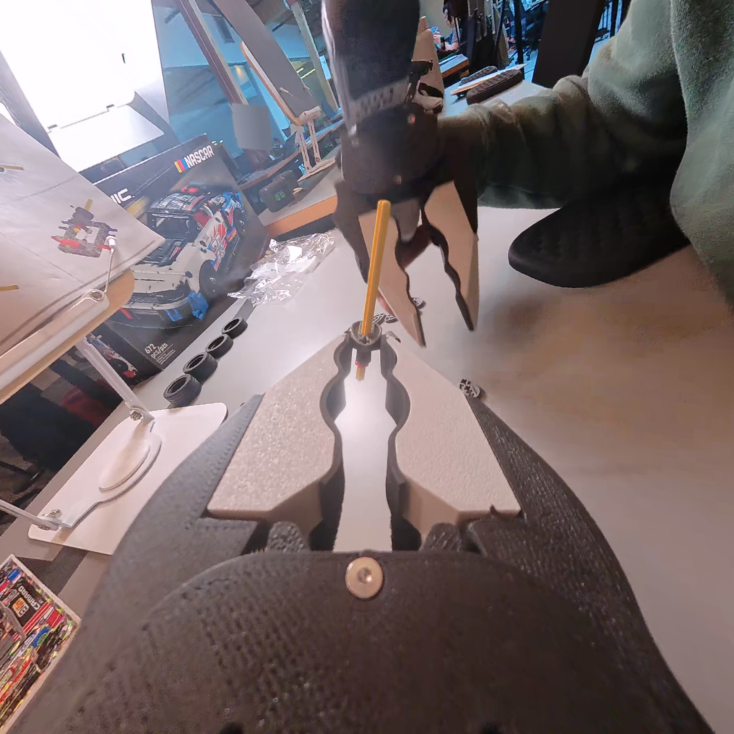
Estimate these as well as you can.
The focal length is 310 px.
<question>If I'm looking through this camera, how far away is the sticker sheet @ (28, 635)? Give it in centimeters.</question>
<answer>around 25.1 cm</answer>
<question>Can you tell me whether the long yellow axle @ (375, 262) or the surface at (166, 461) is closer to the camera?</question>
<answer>the long yellow axle @ (375, 262)</answer>
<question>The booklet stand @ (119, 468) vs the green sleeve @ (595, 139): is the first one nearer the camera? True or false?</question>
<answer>false</answer>
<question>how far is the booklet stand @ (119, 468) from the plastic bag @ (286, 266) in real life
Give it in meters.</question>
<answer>around 0.425 m</answer>
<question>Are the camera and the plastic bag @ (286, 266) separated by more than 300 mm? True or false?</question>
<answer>true</answer>
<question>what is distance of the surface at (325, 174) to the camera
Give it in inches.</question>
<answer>around 38.3 in</answer>
